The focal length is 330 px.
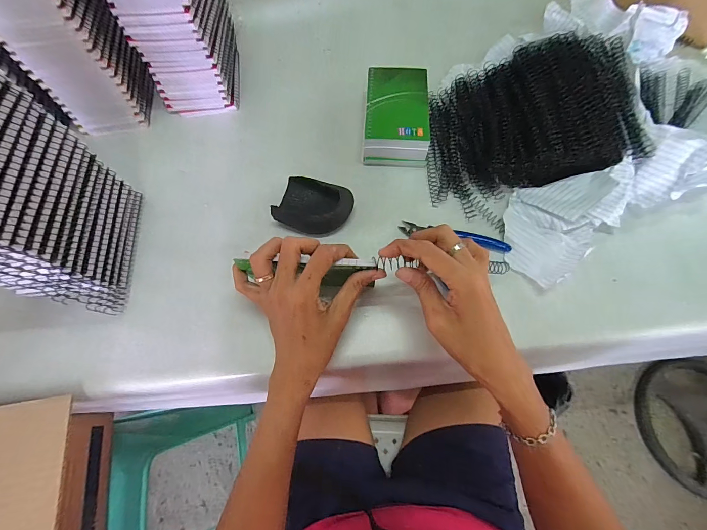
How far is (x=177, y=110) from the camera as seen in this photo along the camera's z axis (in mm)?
468

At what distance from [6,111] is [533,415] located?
0.48 meters

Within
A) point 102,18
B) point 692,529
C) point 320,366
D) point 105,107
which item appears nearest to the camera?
point 320,366

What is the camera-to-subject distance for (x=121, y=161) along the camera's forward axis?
0.44 metres

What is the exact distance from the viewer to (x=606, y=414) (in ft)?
3.34

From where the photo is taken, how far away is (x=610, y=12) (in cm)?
44.1

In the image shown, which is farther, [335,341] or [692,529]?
[692,529]

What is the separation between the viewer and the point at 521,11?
0.54 meters

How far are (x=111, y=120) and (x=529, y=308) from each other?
57.8cm

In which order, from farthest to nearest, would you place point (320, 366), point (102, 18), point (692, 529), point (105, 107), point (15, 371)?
point (692, 529) > point (105, 107) > point (102, 18) > point (15, 371) > point (320, 366)

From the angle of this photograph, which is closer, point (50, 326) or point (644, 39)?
point (50, 326)

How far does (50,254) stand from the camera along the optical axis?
0.940ft

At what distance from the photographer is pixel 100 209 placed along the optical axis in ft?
1.14

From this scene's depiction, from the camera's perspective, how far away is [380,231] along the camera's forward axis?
0.40 meters

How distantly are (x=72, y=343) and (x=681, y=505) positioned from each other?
56.82 inches

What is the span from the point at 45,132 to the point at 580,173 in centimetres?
54.4

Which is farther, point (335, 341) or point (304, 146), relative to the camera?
point (304, 146)

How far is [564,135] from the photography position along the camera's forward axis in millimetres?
364

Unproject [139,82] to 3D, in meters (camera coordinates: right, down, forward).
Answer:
(-0.283, -0.242, 0.439)

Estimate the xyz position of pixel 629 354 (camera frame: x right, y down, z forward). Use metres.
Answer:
(0.326, 0.106, 0.392)

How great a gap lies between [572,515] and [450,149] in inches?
15.44

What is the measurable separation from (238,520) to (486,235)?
1.229 ft

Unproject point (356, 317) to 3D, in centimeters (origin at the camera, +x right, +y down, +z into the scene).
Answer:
(0.4, 5.7, 35.9)
